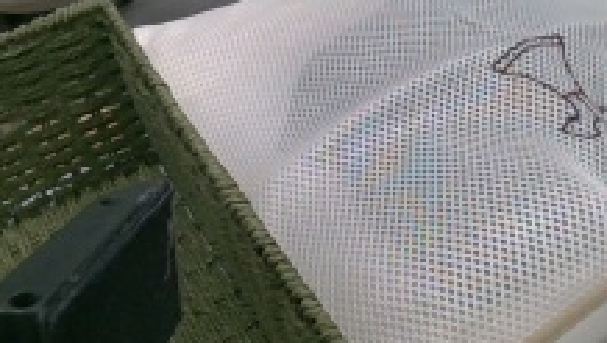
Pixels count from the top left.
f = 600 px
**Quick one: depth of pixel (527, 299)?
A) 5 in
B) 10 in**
B) 10 in

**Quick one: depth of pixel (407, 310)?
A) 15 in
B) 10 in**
B) 10 in

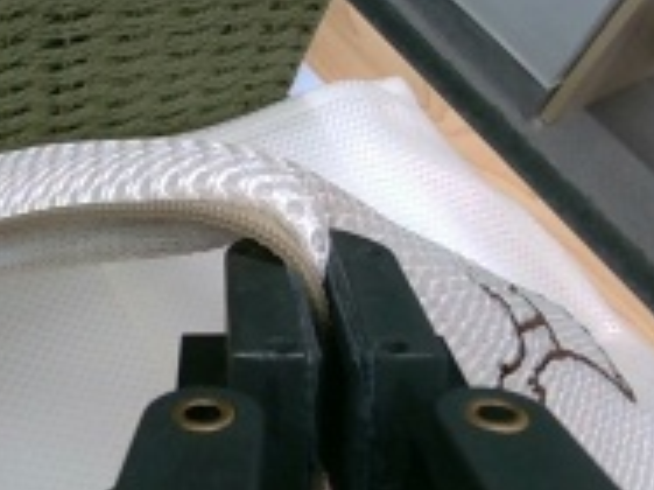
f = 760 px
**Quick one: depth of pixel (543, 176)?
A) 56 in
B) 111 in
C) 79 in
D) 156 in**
A) 56 in

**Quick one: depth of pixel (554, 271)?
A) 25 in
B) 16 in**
B) 16 in

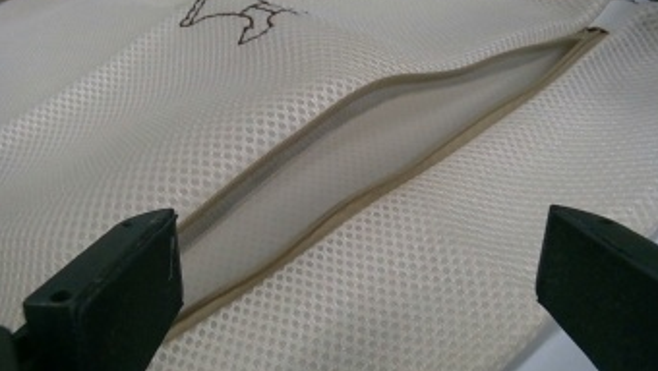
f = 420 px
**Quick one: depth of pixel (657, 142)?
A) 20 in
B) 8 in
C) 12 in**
B) 8 in

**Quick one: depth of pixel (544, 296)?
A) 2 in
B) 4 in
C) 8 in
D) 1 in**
B) 4 in

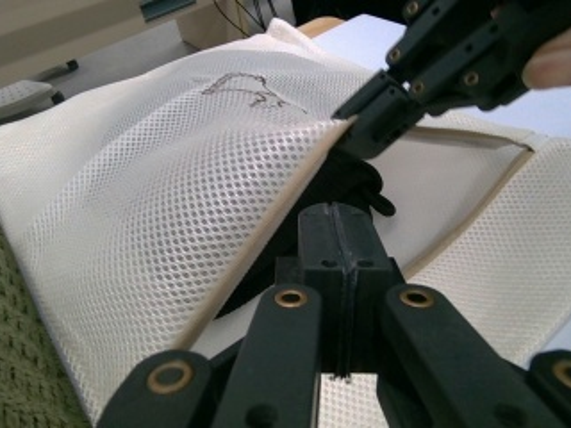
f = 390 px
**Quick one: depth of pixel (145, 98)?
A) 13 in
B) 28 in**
A) 13 in

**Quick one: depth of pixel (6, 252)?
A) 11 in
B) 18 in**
A) 11 in

